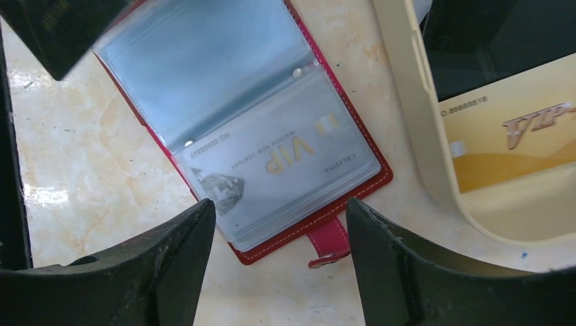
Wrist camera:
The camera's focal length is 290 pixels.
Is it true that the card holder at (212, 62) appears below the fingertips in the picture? No
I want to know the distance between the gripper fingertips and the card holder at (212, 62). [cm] ~8.2 centimetres
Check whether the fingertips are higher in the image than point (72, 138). No
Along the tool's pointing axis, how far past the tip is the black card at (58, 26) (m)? ~0.021 metres
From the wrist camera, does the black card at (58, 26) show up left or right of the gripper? Left
